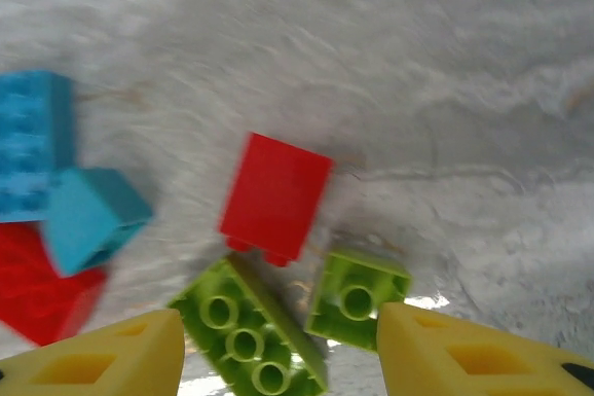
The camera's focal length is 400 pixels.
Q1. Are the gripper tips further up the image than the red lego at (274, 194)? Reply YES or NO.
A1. NO

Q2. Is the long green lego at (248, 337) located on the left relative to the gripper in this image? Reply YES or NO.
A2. YES

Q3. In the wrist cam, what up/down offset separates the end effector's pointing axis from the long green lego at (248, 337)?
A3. 0.055 m down

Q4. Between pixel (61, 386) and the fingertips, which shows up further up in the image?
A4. the fingertips

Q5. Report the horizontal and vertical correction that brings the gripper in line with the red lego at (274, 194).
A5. 0.001 m to the left, 0.005 m up

